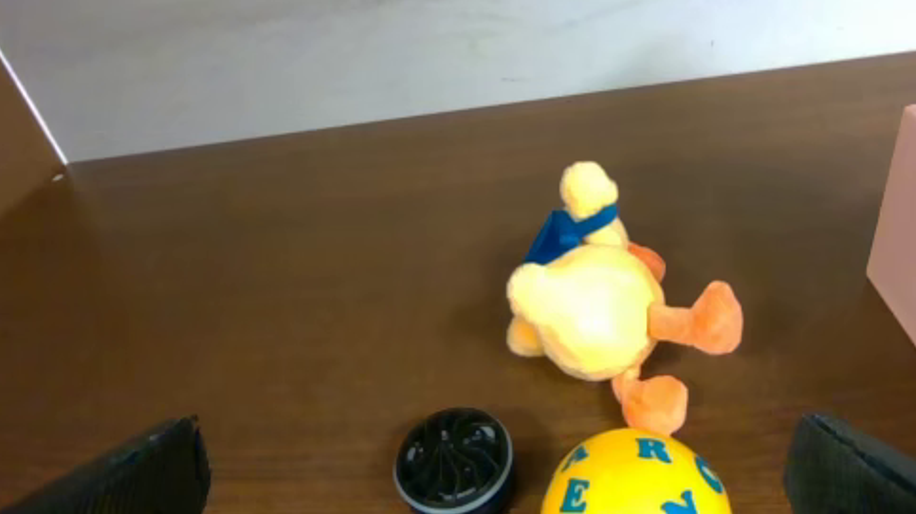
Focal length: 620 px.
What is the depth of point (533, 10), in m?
0.571
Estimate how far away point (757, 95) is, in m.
0.549
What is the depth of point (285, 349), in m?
0.372
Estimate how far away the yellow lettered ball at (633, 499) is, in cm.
21.8
